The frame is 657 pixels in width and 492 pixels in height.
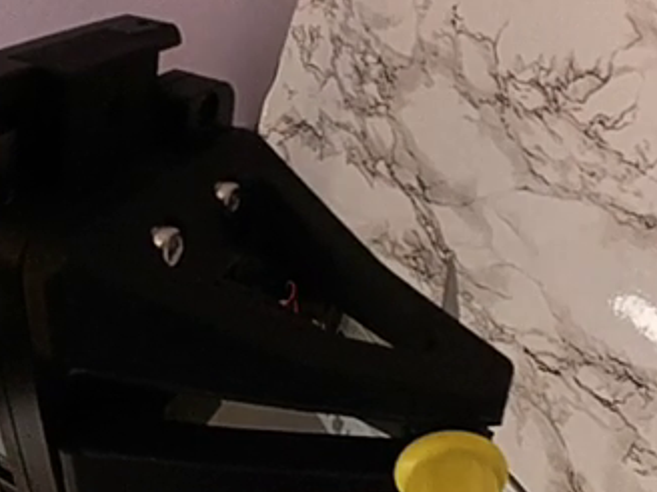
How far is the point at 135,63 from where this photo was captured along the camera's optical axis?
123 mm

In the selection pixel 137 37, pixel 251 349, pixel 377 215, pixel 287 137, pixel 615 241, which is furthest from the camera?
pixel 287 137

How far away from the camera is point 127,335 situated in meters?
0.104

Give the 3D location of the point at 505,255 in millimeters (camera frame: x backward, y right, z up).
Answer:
(-396, 104, -5)

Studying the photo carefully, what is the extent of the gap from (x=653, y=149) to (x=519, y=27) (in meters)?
0.126

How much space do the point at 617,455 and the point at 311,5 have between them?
48.3 centimetres

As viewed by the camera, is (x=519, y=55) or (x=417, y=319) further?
(x=519, y=55)

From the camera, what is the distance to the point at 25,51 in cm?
11.1

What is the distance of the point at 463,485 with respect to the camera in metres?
0.099

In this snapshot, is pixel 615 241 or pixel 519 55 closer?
pixel 615 241

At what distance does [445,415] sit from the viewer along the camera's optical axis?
0.113 m

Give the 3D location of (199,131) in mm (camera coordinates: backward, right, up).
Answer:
(-141, -27, 24)

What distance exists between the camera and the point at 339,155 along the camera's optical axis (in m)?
0.569

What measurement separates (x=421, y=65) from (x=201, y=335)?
0.401m

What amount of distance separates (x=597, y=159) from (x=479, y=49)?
0.403 feet

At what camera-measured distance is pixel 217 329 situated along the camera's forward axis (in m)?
0.105

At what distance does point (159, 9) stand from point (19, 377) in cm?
63.3

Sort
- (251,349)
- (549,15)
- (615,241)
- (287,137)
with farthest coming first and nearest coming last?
(287,137), (549,15), (615,241), (251,349)

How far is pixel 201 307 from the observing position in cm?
10.7

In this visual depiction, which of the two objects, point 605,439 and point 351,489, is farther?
point 605,439

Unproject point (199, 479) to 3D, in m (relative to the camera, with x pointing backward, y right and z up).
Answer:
(-0.119, -0.024, -0.042)

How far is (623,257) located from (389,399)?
9.89 inches

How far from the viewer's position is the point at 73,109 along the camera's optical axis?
11.1 cm
